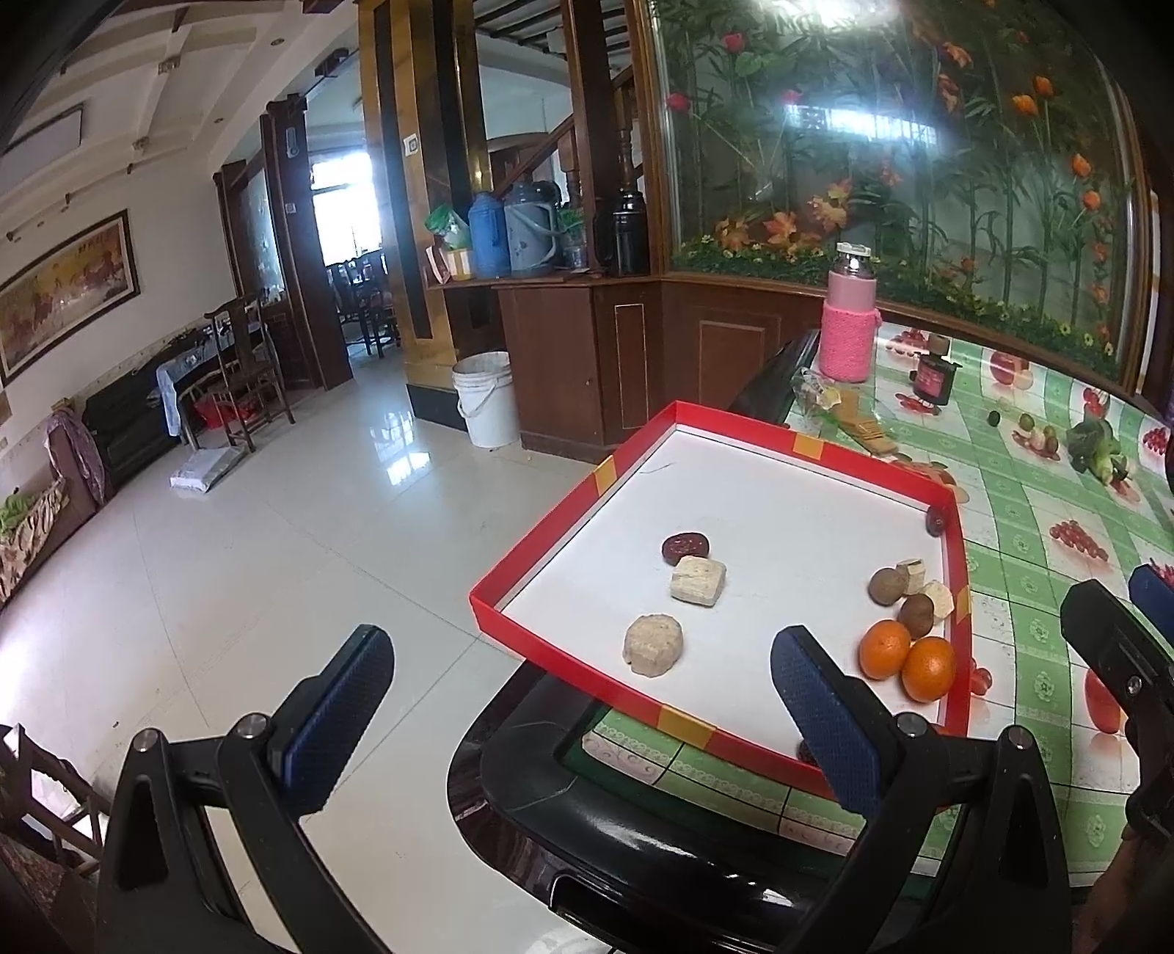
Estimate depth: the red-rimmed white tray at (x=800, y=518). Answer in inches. 12 in
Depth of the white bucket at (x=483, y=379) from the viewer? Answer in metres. 1.83 m
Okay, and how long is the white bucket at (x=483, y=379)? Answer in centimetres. 44 cm
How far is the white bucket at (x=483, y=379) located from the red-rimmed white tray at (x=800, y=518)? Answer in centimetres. 172 cm
